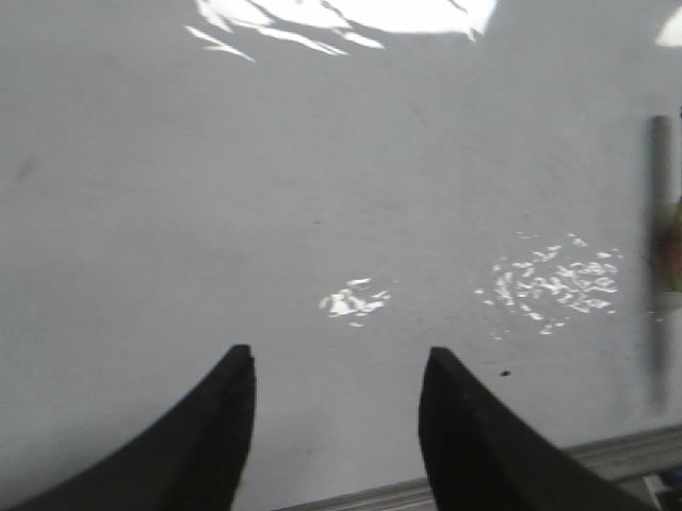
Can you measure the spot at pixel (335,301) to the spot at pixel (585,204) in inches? 5.1
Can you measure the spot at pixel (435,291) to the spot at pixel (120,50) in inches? 5.7
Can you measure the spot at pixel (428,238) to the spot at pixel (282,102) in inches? 3.1
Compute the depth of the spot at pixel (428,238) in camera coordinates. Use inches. 8.5
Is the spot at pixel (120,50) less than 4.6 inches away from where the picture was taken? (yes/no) no
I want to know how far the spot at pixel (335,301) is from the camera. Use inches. 8.0
